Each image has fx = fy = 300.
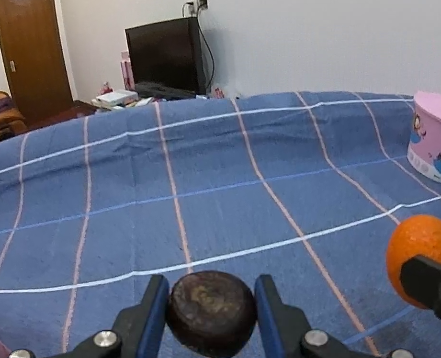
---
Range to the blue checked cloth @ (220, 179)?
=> 30.1 cm
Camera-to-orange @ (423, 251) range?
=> 10.0 cm
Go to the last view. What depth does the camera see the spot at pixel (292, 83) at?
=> 125.1 cm
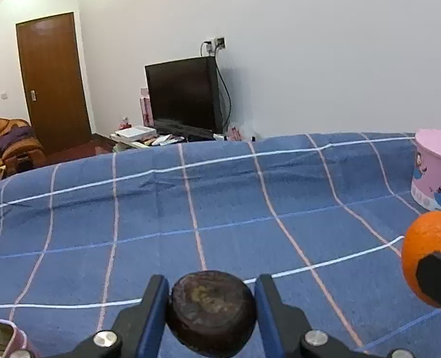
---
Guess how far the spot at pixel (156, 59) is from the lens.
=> 220.0 cm
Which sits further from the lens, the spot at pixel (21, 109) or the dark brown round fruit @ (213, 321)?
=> the spot at pixel (21, 109)
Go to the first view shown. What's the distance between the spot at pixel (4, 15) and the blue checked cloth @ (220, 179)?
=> 440.1 cm
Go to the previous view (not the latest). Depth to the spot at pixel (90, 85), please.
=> 328.8 cm
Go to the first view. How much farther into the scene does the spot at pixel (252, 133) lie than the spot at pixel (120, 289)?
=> 14.2 cm
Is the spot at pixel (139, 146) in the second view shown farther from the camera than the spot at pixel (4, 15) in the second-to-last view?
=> no
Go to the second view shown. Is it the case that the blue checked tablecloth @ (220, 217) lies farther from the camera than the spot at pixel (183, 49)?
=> no
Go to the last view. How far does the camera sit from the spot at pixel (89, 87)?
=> 389.7 cm
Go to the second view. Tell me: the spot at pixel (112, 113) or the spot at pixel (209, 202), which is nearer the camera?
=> the spot at pixel (209, 202)
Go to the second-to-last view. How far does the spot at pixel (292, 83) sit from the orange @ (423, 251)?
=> 126.4 cm
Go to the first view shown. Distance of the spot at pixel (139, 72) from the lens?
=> 192.0 cm
